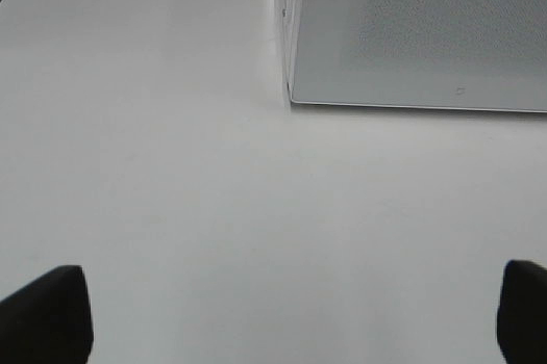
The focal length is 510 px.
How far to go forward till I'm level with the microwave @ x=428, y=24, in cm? Around 37.0 centimeters forward.
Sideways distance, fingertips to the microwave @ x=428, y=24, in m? Just about 0.121 meters to the right.
